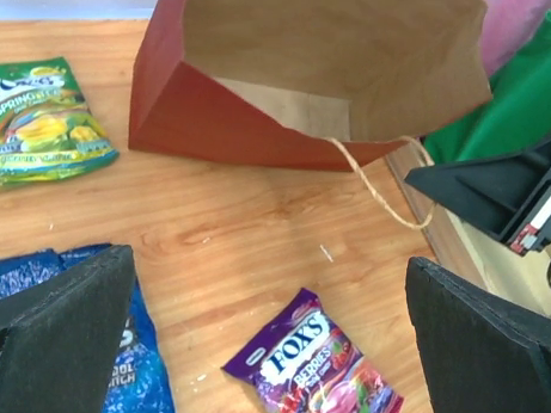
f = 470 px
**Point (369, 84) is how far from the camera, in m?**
0.613m

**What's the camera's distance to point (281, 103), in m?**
0.622m

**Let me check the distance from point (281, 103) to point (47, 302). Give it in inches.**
21.7in

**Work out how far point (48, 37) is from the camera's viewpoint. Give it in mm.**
591mm

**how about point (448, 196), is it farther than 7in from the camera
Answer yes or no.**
yes

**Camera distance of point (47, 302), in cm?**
9.6cm

